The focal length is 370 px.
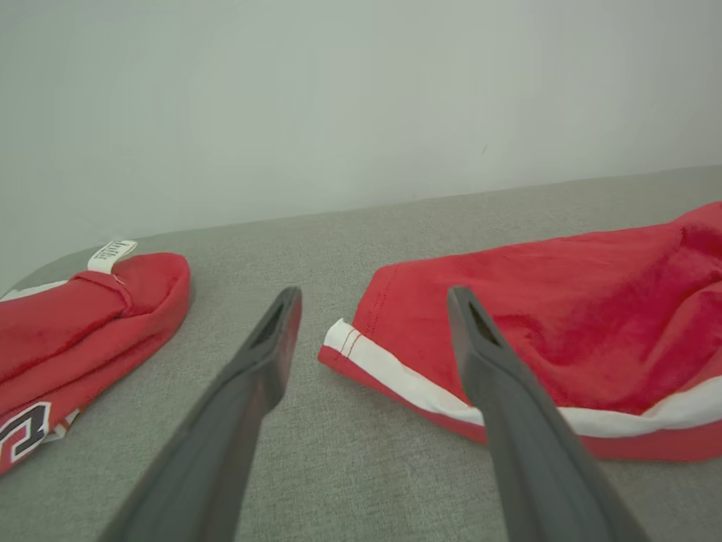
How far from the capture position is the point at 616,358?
208 millimetres

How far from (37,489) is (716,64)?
960mm

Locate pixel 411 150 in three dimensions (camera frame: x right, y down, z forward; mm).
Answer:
(77, -187, 560)

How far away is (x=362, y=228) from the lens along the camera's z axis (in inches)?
15.03

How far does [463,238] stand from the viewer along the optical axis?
351 mm

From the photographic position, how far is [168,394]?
23.4 cm

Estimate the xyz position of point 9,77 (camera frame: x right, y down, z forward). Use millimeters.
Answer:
(-425, -233, 421)

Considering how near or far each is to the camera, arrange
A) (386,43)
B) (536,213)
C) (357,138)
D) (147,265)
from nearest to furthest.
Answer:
(147,265)
(536,213)
(386,43)
(357,138)

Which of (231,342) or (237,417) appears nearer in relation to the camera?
(237,417)

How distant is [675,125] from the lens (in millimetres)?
606

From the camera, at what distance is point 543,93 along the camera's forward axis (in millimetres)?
541

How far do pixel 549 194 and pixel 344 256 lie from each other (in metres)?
0.269

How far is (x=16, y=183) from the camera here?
491mm

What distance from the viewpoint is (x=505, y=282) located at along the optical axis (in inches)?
9.82

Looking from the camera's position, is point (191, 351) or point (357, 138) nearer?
point (191, 351)

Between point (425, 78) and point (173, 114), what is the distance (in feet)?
1.127

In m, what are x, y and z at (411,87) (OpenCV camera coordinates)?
(0.070, -0.258, 0.506)

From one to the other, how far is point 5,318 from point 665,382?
0.386 m

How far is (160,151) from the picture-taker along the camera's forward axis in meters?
0.501

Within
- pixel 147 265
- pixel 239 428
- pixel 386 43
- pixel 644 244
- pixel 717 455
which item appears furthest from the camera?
pixel 386 43

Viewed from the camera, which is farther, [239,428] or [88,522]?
[88,522]

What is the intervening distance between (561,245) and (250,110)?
42.4 centimetres

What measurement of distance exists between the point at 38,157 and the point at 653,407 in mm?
691
